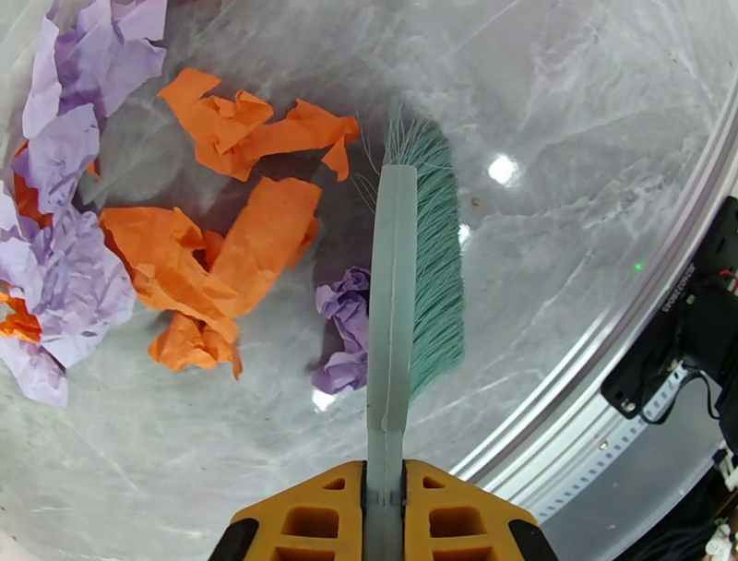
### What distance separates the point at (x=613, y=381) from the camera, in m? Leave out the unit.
0.246

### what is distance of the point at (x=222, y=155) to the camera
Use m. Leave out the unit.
0.139

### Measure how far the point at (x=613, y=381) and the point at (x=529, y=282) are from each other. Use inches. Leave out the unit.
5.3

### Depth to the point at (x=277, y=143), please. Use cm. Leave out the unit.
14.4

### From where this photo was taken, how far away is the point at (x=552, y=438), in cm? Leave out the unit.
25.8

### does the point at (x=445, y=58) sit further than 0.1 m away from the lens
yes

